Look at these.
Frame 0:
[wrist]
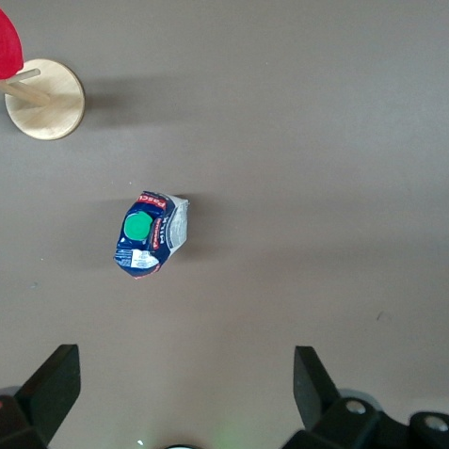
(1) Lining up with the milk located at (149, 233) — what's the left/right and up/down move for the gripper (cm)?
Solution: 6.3 left, then 3.3 up
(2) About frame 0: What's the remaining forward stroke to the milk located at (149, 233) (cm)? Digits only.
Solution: 27.9
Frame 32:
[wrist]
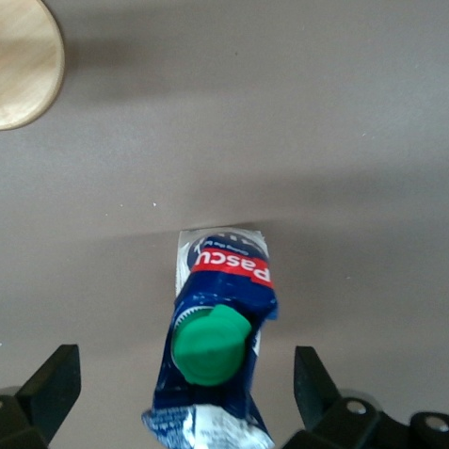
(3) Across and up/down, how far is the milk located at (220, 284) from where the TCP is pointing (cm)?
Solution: 1.5 right, then 3.7 up
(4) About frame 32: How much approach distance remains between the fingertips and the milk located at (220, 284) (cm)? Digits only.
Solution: 0.6
